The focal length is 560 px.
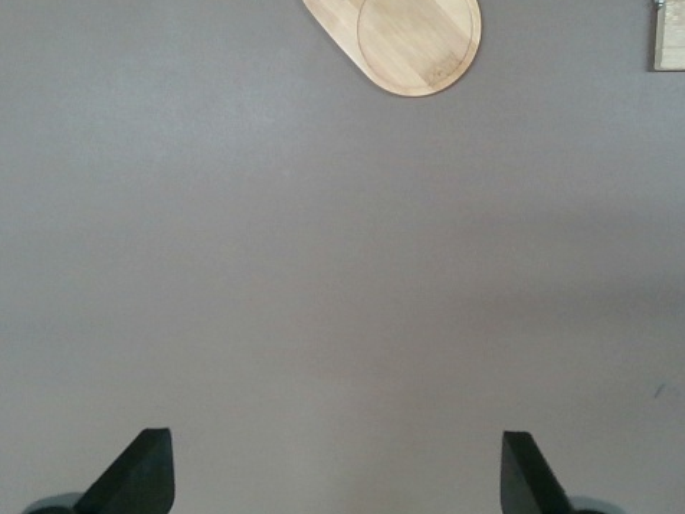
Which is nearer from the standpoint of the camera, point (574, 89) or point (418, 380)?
point (574, 89)

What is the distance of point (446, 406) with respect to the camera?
2.155 ft

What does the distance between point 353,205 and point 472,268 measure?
152mm

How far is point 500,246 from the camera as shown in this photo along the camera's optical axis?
2.021ft

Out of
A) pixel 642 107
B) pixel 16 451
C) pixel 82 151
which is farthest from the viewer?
pixel 16 451

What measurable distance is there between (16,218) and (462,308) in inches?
20.77

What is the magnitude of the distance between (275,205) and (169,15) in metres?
0.232

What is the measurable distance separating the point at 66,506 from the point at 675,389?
68.4 cm

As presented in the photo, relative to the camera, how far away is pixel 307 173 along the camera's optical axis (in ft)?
2.040

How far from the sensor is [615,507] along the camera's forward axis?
66.1 centimetres

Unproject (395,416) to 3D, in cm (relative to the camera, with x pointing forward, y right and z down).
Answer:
(66.5, 6.4, 19.1)

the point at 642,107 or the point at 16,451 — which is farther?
the point at 16,451

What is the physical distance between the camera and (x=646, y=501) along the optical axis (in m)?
0.655

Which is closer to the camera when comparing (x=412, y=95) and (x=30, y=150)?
(x=412, y=95)

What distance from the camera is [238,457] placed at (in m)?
0.694

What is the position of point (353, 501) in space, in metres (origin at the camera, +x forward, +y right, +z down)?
(0.691, 0.014, 0.303)

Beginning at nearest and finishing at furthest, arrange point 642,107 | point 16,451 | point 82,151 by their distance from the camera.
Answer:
point 642,107, point 82,151, point 16,451

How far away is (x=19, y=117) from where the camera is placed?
642 mm

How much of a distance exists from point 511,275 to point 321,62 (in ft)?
1.031

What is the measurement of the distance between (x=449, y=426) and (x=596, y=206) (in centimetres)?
30.6

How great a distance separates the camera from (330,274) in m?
0.641

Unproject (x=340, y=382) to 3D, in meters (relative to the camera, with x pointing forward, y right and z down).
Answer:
(0.664, -0.002, 0.148)

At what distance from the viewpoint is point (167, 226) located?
649 mm
